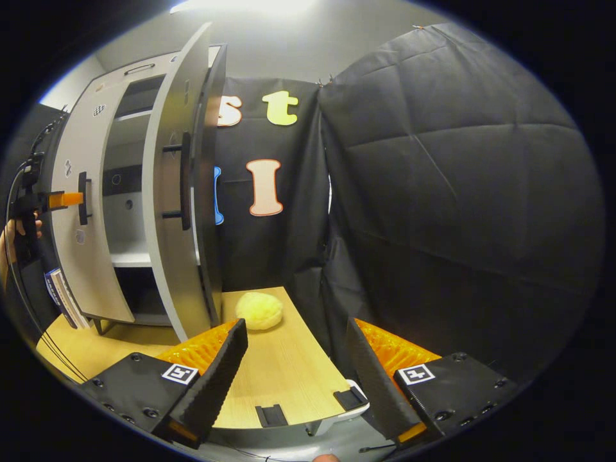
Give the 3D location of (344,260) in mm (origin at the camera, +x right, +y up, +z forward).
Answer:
(56, -50, 300)

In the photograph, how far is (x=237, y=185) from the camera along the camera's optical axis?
275 mm

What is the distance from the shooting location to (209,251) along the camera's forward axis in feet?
0.511

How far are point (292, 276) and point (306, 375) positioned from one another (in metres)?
0.211

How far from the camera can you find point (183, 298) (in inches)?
3.13

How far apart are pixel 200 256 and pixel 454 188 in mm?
207

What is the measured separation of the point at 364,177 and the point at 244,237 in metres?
0.192

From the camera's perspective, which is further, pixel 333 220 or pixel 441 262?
pixel 333 220

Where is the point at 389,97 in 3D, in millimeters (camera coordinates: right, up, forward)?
(86, 156, 155)

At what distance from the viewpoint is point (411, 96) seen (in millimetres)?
133

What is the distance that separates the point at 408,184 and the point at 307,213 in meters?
0.174

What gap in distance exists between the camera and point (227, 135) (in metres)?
0.257

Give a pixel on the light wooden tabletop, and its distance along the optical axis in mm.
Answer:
[284,378], 127 mm

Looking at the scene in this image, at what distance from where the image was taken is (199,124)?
111 mm

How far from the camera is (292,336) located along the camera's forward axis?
0.188 meters

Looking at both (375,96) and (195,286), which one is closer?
(195,286)

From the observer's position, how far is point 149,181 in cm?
5.1

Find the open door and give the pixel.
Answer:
(172, 192)

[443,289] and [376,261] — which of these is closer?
[443,289]
